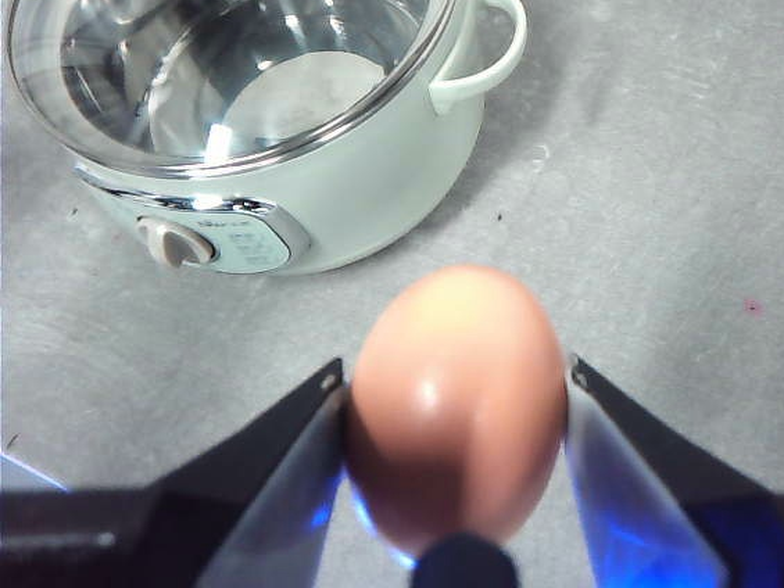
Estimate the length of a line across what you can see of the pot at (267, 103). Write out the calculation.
Actual size: about 23.1 cm
Opposite edges: (75, 160), (527, 23)
Size in pixels = sqrt((527 - 75)^2 + (160 - 23)^2) = 472 px
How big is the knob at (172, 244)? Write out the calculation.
Actual size: about 3.8 cm
Opposite edges: (139, 233), (212, 257)
Size in pixels = sqrt((212 - 139)^2 + (257 - 233)^2) = 77 px
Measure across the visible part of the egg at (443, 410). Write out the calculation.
Actual size: about 4.0 cm
Opposite edges: (347, 410), (565, 410)
Size in pixels = 565 - 347 = 218 px
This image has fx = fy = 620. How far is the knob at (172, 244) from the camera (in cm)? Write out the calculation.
Distance from the camera = focal length * actual size / size in pixels = 620 * 3.8 / 77 = 30.6 cm
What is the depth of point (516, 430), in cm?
10.4
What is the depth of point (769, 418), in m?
0.341
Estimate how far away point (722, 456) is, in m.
0.335
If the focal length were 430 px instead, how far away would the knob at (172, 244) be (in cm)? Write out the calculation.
Distance from the camera = focal length * actual size / size in pixels = 430 * 3.8 / 77 = 21.2 cm
